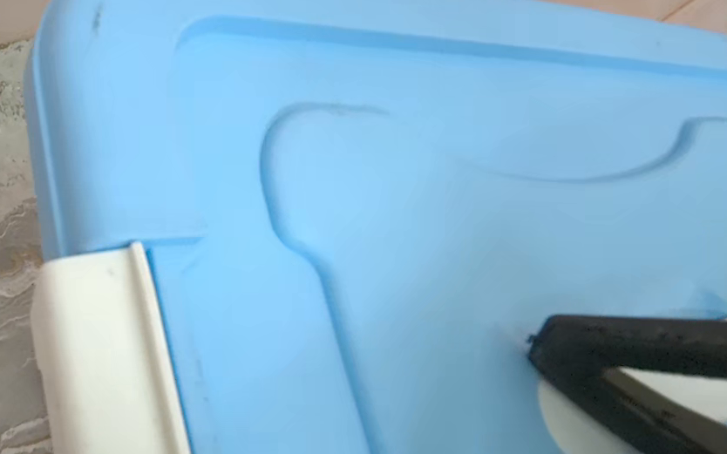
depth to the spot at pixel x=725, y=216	0.250 meters
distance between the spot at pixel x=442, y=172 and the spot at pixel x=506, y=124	0.037 meters
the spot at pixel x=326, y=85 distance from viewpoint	0.152 meters
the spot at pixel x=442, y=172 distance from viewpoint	0.167 meters
